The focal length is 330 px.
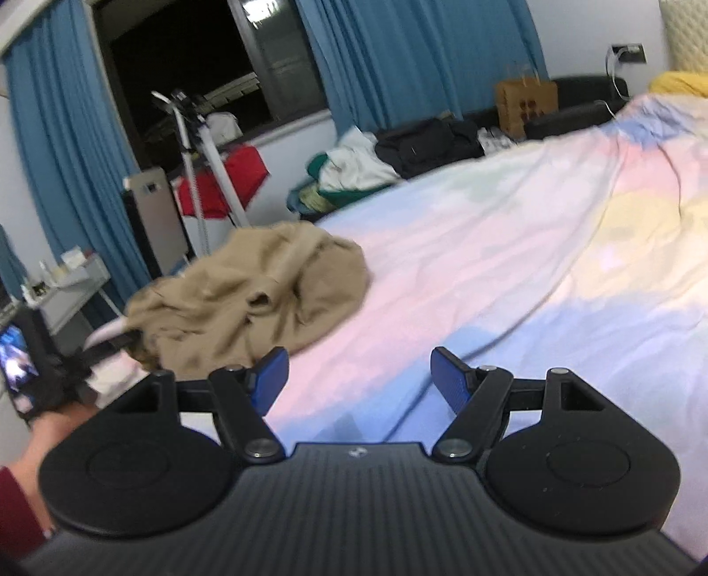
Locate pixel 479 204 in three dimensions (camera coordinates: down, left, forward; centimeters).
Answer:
(-10.7, -17.3, 44.3)

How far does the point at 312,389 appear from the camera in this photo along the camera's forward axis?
254 mm

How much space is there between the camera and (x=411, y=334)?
0.271m

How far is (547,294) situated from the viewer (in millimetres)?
259

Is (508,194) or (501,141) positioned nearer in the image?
(508,194)

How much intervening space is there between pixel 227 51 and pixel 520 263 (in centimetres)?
199.1

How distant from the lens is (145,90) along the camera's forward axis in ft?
4.912

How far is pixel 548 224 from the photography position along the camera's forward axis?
348mm

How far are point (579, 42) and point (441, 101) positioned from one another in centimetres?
85.9

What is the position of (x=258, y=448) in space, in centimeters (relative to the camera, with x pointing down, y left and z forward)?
(3.3, 2.0, 5.6)

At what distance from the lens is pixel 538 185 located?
17.37 inches

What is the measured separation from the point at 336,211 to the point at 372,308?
1.007 meters

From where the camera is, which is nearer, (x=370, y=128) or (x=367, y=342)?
(x=367, y=342)

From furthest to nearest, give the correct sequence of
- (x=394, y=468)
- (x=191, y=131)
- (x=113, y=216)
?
(x=113, y=216) > (x=191, y=131) > (x=394, y=468)

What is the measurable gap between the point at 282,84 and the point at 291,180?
572 millimetres

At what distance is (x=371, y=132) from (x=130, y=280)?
167.0 cm

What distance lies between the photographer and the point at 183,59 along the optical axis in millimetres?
1452

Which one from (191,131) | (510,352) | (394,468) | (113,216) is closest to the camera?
(394,468)

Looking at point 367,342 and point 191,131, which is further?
point 191,131

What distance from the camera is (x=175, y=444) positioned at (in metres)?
0.053

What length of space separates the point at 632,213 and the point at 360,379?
39.2 cm

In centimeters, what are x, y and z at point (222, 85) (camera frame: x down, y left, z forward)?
(-115.8, 81.5, 159.7)

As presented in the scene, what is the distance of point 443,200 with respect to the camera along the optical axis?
0.494m
